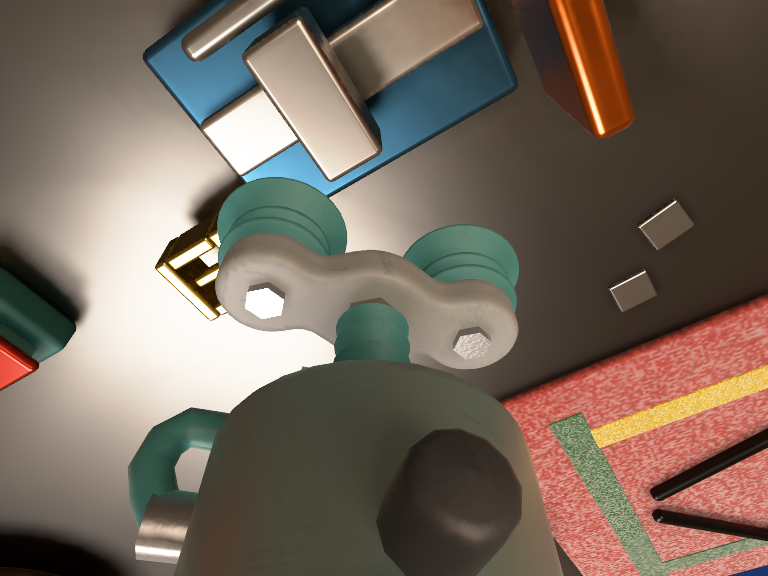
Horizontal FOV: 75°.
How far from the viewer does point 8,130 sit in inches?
10.15

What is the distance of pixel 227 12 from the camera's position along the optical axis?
0.179m

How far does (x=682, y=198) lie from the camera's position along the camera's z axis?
0.981 ft

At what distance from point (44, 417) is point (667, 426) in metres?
0.491

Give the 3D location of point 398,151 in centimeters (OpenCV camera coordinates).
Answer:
(0.7, -6.7, 24.7)

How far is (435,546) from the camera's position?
0.141 feet

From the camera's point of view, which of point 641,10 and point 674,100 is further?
point 674,100

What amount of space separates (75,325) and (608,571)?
582mm

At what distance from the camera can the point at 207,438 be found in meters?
0.079

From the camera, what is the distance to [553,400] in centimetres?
38.5

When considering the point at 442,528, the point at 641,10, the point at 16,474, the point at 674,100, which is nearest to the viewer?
the point at 442,528

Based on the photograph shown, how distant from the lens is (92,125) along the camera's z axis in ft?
0.848

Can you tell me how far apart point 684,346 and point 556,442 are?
4.96 inches

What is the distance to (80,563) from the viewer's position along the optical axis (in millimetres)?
514

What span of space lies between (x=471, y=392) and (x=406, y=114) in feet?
0.632

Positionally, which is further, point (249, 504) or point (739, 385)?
point (739, 385)

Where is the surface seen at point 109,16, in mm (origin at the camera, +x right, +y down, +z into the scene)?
(-126, -124, 230)

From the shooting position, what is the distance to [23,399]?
372 millimetres

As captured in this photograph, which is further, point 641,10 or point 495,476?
point 641,10

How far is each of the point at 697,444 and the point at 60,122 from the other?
511mm

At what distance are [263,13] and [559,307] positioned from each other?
25.7 cm

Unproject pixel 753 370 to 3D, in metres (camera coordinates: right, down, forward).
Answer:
(0.275, 0.061, 0.375)

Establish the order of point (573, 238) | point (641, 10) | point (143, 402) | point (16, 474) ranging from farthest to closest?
1. point (16, 474)
2. point (143, 402)
3. point (573, 238)
4. point (641, 10)
